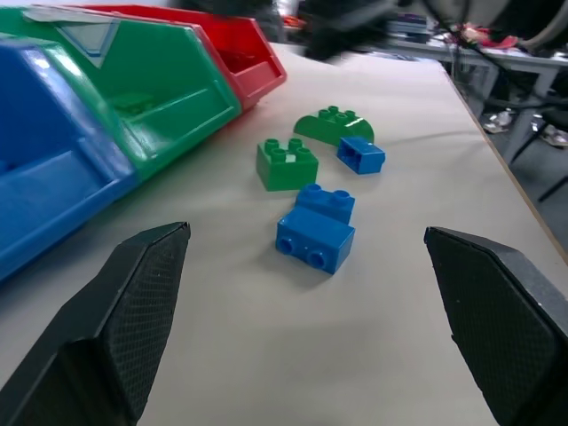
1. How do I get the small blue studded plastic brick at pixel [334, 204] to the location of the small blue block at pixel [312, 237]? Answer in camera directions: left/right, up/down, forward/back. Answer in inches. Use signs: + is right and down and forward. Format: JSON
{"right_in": -0.6, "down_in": 0.6, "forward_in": -1.4}
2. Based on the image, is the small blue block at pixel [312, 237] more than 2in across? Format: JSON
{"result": false}
